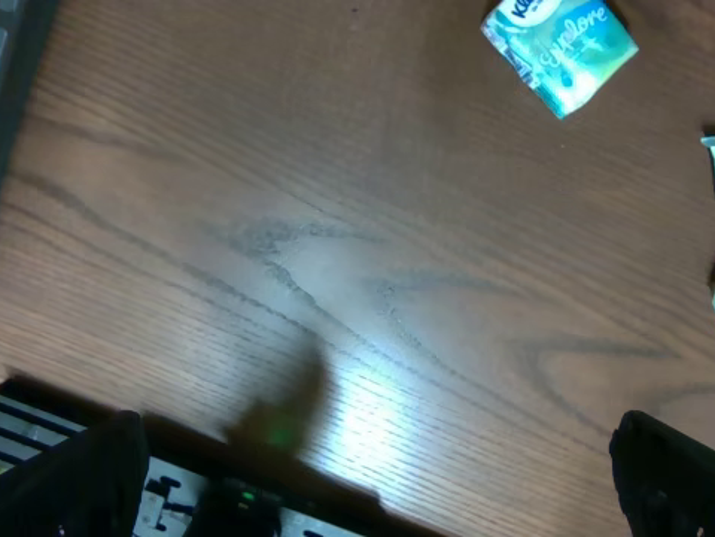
* **range to the spot at pixel <651, 182>:** 0.310 m.
* **the spot at pixel <112, 157> to the spot at pixel <461, 331> straight line:** 0.266 m.
* **Distance (the spot at pixel <651, 182>, the spot at pixel <213, 103>):** 0.291 m.
* **depth at the spot at pixel <112, 157>:** 0.329 m.
